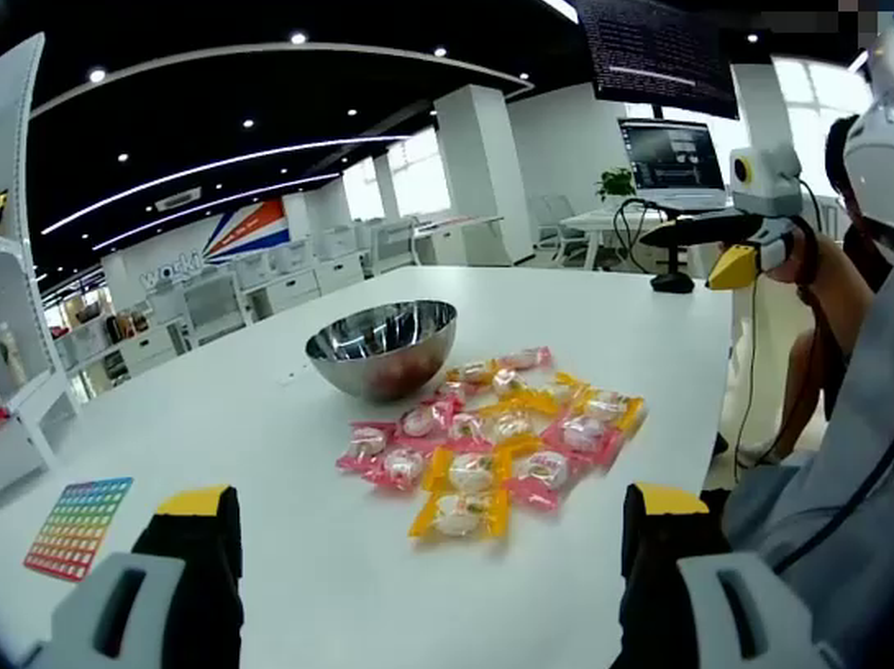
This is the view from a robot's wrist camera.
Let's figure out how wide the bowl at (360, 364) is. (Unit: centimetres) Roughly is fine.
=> 16
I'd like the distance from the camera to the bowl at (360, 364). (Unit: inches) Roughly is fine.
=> 14
